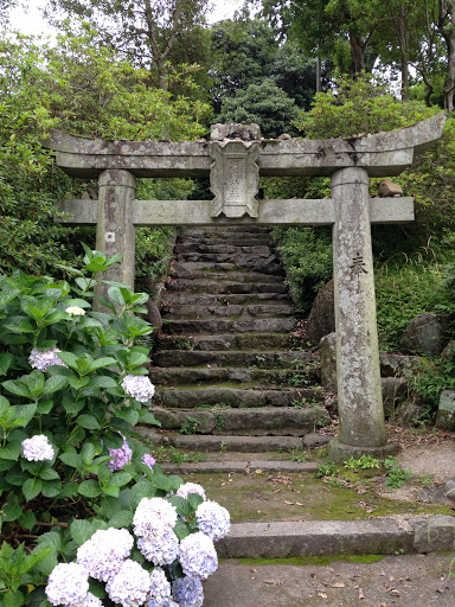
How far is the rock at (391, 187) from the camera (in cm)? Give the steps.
Edge pixels: (377, 190), (402, 190)
Real size: about 28.8 cm
Size in pixels = 402 - 377 = 25 px
Focal length: about 440 px
Depth = focal length * real size / size in pixels = 440 * 28.8 / 25 = 506.9 cm
